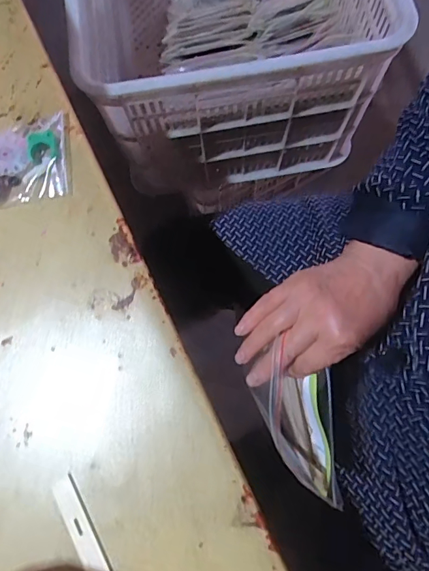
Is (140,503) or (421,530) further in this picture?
(421,530)

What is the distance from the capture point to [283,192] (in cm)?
110.3

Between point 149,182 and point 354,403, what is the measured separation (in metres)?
0.52

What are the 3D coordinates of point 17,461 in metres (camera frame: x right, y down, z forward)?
(-0.146, 0.126, 0.339)

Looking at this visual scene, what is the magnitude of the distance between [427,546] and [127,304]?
382 millimetres

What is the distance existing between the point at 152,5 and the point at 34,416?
0.88 metres

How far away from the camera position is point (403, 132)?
1.248 ft

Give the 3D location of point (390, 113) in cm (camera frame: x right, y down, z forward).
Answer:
(49.8, -49.5, 122.1)

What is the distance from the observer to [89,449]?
0.34 metres

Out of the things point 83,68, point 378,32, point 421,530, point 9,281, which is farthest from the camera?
point 378,32

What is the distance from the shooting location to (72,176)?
0.38m

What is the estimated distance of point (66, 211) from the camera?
14.63 inches

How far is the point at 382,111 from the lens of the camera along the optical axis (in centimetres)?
121.3

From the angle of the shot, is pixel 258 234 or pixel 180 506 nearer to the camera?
pixel 180 506

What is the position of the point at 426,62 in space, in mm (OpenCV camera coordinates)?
(695, -741, 1396)

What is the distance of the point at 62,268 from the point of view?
0.36 meters

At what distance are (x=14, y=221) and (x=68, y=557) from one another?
25.6 cm

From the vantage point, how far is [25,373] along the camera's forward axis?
1.151ft

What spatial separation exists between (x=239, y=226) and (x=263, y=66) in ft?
0.64

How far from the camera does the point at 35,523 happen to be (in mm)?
330

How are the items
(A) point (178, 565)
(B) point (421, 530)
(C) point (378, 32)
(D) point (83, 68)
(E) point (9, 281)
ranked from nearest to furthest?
(A) point (178, 565)
(E) point (9, 281)
(B) point (421, 530)
(D) point (83, 68)
(C) point (378, 32)

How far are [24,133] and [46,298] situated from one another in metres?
0.15

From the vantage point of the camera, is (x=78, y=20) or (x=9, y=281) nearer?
(x=9, y=281)
